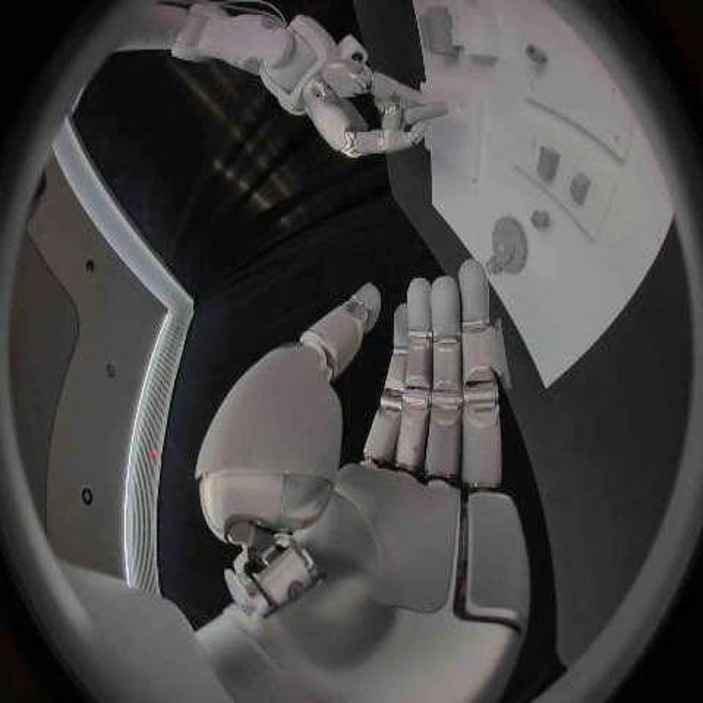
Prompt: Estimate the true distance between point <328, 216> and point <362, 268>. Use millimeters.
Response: Best guess: 575 millimeters.

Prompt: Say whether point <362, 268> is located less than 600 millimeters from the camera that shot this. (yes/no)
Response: no

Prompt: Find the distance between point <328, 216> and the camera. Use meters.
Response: Depth: 1.336 meters.

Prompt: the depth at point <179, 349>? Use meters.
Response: 1.153 meters from the camera.

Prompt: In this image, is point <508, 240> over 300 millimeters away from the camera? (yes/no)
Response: no

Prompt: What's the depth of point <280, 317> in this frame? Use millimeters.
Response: Depth: 1045 millimeters.

